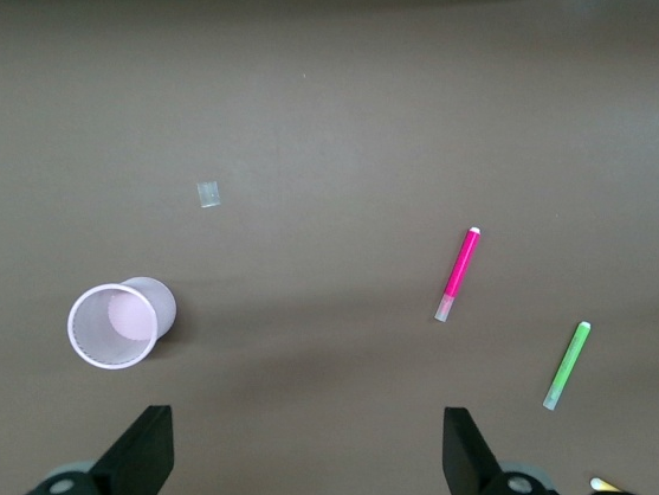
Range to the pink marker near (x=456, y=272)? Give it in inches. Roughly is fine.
The camera is 24 inches from the pink marker near (x=456, y=272).
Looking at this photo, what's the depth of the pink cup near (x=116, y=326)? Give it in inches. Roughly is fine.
Roughly 22 inches.
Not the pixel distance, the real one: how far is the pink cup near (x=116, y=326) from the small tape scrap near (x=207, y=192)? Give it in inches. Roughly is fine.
Just about 8 inches.
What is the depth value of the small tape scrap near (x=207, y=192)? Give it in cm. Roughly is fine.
57 centimetres.
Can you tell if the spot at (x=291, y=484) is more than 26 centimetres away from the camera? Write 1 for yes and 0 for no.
1
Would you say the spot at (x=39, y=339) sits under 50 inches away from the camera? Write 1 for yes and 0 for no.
1
